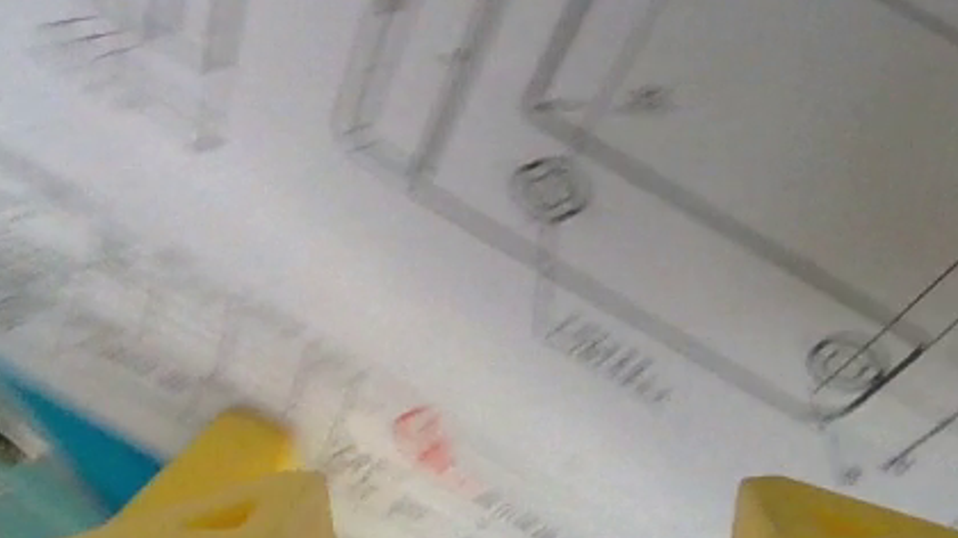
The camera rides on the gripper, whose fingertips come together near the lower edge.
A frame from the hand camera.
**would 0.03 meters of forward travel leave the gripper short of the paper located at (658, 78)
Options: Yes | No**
No

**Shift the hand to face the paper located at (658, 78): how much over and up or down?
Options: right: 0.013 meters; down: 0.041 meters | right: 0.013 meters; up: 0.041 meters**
right: 0.013 meters; up: 0.041 meters

